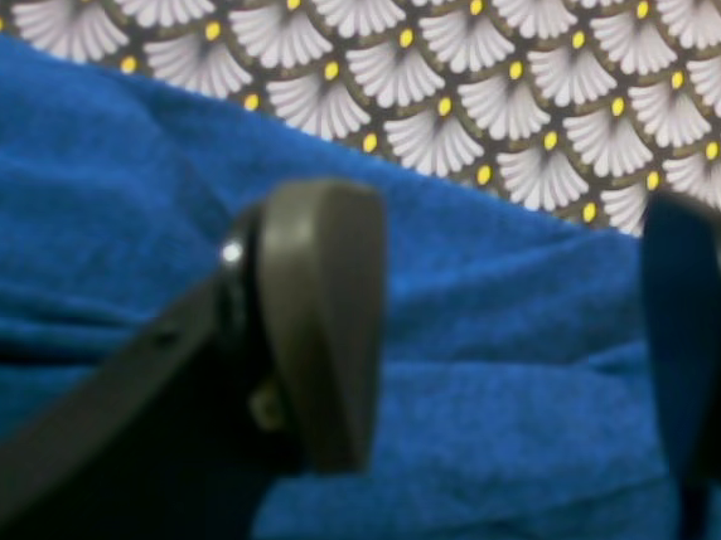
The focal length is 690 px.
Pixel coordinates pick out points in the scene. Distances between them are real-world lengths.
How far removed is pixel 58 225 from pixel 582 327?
15.1 centimetres

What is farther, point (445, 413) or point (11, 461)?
point (445, 413)

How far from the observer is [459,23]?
0.768 ft

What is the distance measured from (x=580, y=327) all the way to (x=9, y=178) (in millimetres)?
165

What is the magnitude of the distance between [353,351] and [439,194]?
130 mm

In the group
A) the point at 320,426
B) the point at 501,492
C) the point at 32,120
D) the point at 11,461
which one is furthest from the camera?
the point at 32,120

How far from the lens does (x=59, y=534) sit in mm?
64

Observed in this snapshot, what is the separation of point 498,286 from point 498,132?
0.053 metres

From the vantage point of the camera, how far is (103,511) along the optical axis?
70mm

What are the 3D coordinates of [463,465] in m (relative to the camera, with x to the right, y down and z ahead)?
(0.029, 0.054, 0.188)

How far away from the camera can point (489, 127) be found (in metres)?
0.226

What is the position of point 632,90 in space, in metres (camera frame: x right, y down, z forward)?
(0.094, -0.063, 0.228)

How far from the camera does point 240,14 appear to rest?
0.234 metres

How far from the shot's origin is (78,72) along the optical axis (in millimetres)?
221

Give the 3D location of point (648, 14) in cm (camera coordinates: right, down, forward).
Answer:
(10.3, -9.2, 23.4)

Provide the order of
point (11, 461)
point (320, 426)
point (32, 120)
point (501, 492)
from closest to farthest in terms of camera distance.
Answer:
1. point (11, 461)
2. point (320, 426)
3. point (501, 492)
4. point (32, 120)

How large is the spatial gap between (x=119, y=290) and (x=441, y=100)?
0.368 feet

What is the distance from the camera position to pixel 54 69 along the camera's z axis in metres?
0.220

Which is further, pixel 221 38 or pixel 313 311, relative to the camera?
pixel 221 38

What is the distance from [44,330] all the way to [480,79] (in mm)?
146

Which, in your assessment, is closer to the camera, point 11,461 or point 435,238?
point 11,461

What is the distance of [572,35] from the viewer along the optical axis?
0.232 metres

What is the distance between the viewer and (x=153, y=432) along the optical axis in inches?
3.01
